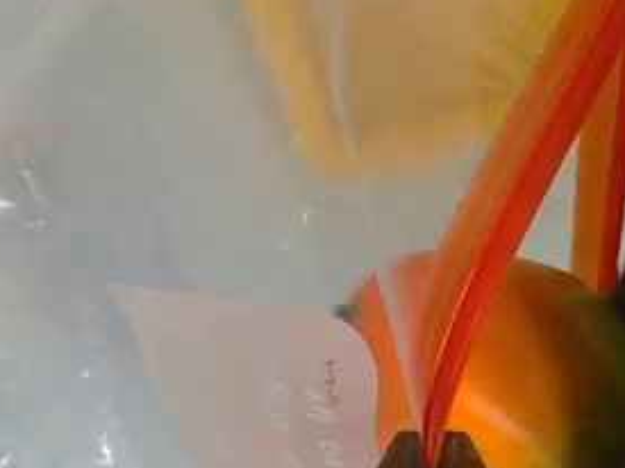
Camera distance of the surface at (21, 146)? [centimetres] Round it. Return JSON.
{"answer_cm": 35}
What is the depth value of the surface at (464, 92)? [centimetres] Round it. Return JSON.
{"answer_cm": 37}
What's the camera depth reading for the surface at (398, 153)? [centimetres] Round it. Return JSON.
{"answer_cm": 35}
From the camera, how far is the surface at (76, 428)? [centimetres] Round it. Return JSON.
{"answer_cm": 34}
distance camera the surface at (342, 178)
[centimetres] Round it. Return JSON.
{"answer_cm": 35}
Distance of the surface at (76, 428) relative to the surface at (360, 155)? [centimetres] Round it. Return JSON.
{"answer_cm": 15}
